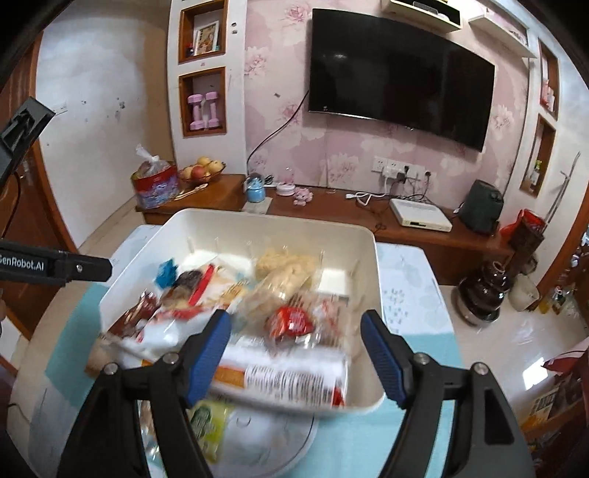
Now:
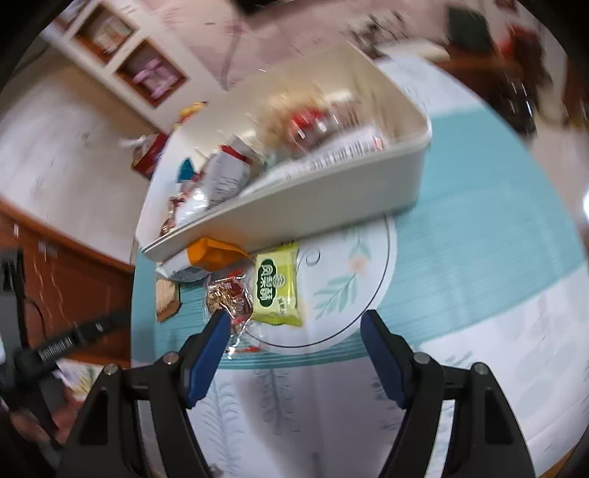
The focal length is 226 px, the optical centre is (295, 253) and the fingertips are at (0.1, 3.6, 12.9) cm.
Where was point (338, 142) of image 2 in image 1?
[308, 362]
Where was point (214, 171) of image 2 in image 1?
[193, 312]
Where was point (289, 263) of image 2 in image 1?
[222, 418]
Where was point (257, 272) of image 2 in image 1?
[194, 412]
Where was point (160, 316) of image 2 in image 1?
[89, 370]
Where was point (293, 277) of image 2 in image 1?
[222, 431]
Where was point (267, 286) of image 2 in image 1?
[198, 426]
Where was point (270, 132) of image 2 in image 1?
[257, 309]
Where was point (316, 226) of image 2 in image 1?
[257, 404]
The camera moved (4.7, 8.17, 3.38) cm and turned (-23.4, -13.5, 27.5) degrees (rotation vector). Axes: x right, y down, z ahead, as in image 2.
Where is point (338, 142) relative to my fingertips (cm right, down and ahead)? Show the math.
In image 1: (308, 362)
Lens distortion: too large to triangulate
Depth by eye ≈ 14.7 cm
Right of the camera ≈ 3.1 cm
Down from the camera ≈ -8.0 cm
Offset = (right, down, depth) − fingertips = (3.1, -8.0, 14.7) − (0.1, 3.6, 12.9) = (3.0, -11.6, 1.8) cm
Would closing now pinch that exact spot? no
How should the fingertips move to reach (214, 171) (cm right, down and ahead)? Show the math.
In image 1: (193, 312)
Lens distortion: too large to triangulate
Depth by eye ≈ 17.8 cm
Right of the camera ≈ -7.1 cm
Down from the camera ≈ -7.1 cm
Offset = (right, down, depth) − fingertips = (-7.1, -7.1, 17.8) − (0.1, 3.6, 12.9) = (-7.2, -10.7, 4.9) cm
Would closing now pinch that exact spot? no
